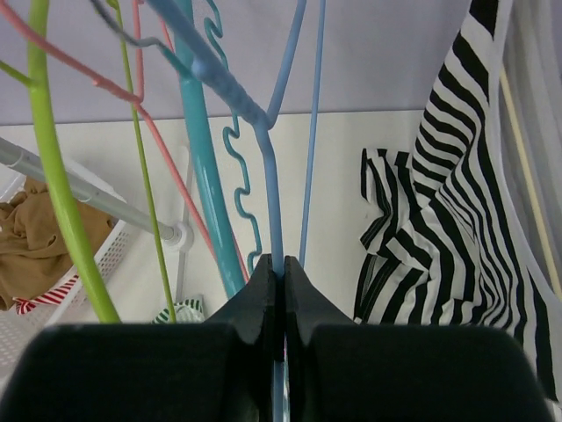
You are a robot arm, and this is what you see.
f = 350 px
What's the depth to the spot at x=353, y=130? Give it in cm. Digits only.
Answer:
64.1
The spot at x=72, y=247: more than 30 centimetres from the lens or not?
Answer:
No
How far away from the viewer does the spot at x=180, y=304 sit? Give it in cm. Digits only.
Answer:
60.1
